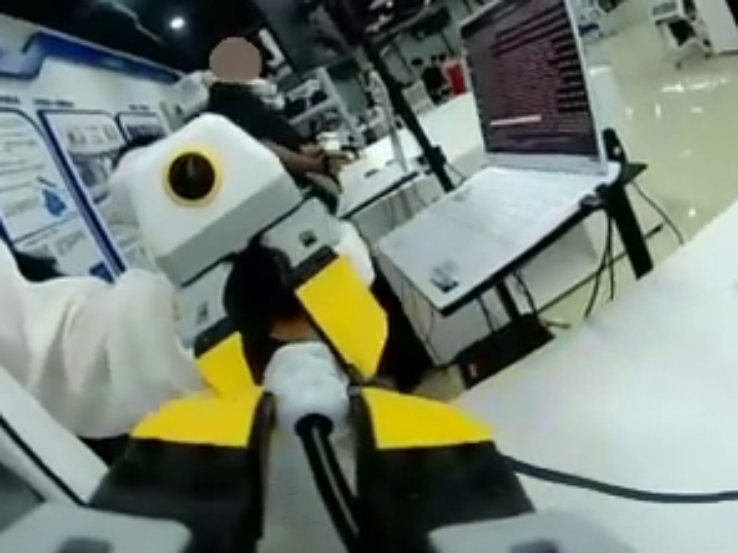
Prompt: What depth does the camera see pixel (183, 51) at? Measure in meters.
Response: About 4.505 m

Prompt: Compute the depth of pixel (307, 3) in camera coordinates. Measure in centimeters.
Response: About 147.1 cm

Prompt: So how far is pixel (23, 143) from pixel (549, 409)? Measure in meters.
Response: About 2.401 m

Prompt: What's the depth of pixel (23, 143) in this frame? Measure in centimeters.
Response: About 198.2 cm

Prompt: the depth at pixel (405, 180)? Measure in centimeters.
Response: About 152.4 cm

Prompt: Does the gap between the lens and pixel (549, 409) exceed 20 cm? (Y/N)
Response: Y

